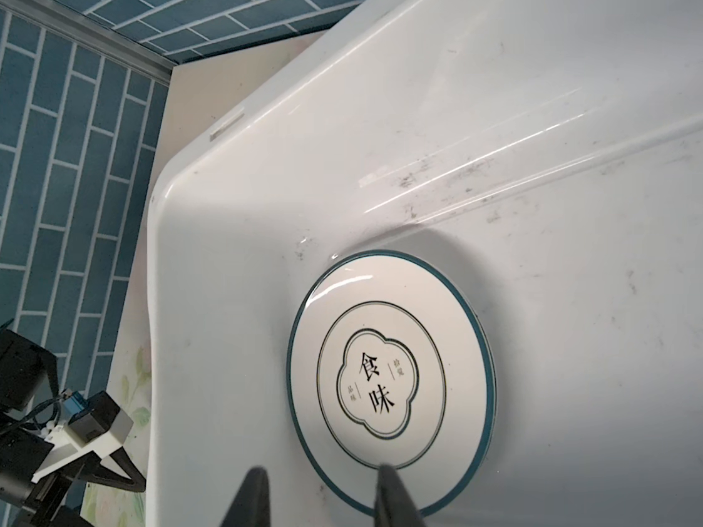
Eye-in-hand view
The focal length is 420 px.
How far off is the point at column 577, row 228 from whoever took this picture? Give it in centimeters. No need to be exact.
27
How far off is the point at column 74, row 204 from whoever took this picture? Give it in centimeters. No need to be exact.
61
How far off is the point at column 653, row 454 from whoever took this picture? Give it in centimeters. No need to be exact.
24
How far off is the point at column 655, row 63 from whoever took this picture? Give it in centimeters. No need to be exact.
23
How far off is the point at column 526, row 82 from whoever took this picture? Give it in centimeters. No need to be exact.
24
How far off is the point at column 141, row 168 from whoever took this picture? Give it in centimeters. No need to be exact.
67
